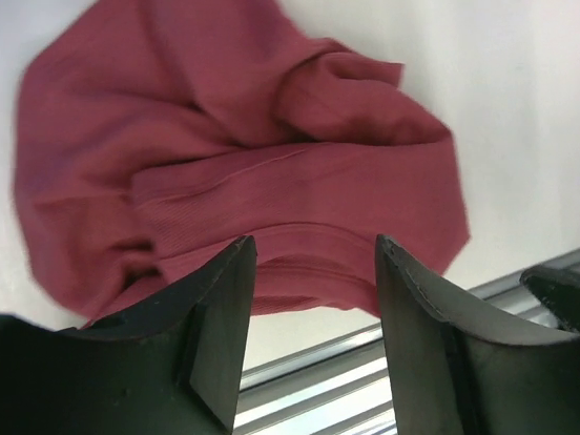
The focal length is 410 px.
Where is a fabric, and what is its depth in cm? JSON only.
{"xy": [185, 124], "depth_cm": 22.6}
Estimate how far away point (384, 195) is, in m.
0.268
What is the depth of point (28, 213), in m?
0.212
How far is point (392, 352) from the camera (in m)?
0.113
